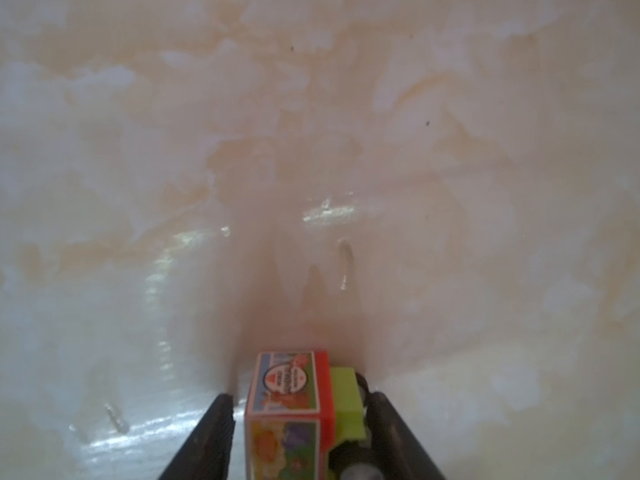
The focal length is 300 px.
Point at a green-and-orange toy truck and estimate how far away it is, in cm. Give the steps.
Location: (314, 471)
Edge pixels: (245, 437), (367, 433)
Size in pixels = √((367 − 245)² + (437 − 433)²) = 122 px
Real size ≈ 3.1 cm
Depth = focal length × real size ÷ size in pixels = 300 × 3.1 ÷ 122 = 7.6 cm
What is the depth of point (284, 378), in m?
0.09
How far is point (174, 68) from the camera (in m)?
0.08
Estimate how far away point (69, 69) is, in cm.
8.0
